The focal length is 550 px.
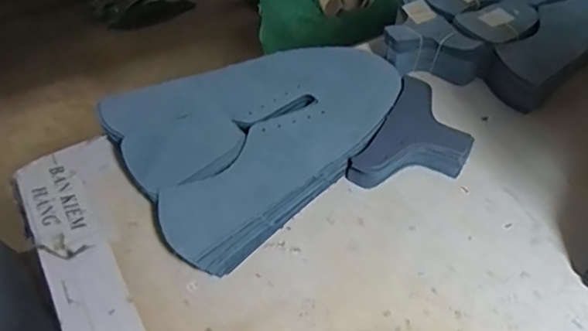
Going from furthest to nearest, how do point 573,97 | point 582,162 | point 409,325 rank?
point 573,97, point 582,162, point 409,325

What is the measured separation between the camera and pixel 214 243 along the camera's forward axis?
44.9cm

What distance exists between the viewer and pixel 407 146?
1.723 feet

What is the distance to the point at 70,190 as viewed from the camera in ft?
1.69

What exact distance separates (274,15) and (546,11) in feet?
2.29

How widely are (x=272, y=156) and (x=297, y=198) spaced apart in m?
0.05

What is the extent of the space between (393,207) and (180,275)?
0.20m

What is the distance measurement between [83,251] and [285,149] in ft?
0.65

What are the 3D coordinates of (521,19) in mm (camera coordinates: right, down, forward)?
(257, -164, 620)

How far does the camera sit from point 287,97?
562 mm

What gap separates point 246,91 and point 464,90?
0.25 m

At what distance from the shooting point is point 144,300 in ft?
1.46

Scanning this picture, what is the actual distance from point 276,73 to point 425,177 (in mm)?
186

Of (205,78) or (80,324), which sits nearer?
(80,324)

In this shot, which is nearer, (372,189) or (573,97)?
(372,189)

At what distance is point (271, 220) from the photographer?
18.83 inches

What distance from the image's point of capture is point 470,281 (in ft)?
1.50

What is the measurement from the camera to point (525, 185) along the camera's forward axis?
0.53m

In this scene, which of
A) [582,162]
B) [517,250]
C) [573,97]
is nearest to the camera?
[517,250]

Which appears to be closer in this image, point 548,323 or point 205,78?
point 548,323

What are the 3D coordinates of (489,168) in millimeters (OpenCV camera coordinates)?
(192, 3, 540)

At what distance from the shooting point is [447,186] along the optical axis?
0.52m

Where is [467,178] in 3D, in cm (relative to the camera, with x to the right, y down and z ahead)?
(16.8, 1.2, 53.2)
